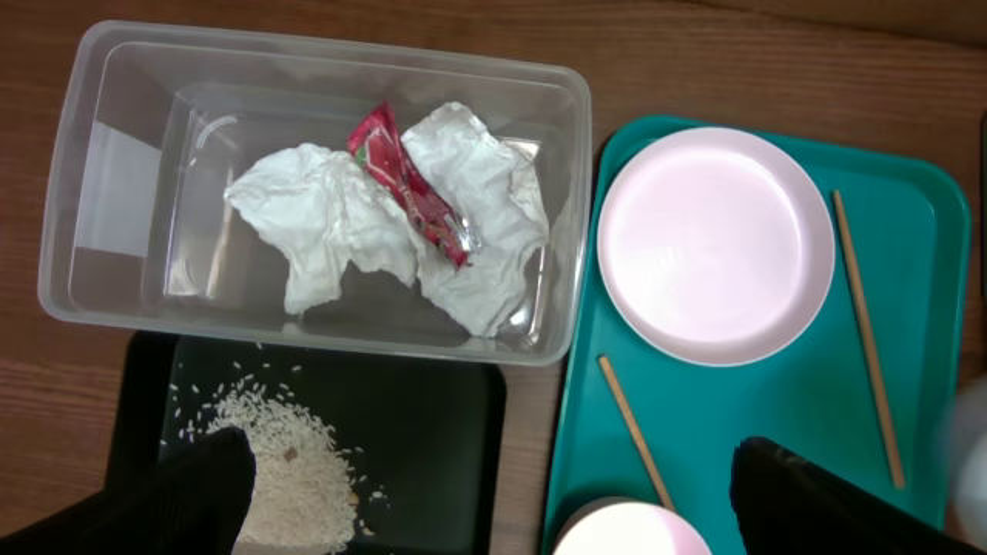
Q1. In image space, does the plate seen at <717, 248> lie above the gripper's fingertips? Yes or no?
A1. Yes

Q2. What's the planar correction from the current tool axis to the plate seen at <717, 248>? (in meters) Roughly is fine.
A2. Right by 0.18 m / down by 0.08 m

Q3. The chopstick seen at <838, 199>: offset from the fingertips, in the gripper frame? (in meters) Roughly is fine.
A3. Right by 0.28 m / down by 0.05 m / forward by 0.33 m

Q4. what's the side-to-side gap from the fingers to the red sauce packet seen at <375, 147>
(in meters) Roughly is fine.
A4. Left by 0.09 m

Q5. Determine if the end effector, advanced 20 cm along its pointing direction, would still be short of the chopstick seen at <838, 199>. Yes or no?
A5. Yes

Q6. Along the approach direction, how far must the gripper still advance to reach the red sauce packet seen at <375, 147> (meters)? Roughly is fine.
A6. 0.30 m

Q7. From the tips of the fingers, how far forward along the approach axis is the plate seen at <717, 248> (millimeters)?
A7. 307 mm

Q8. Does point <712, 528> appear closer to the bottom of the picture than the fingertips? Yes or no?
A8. Yes

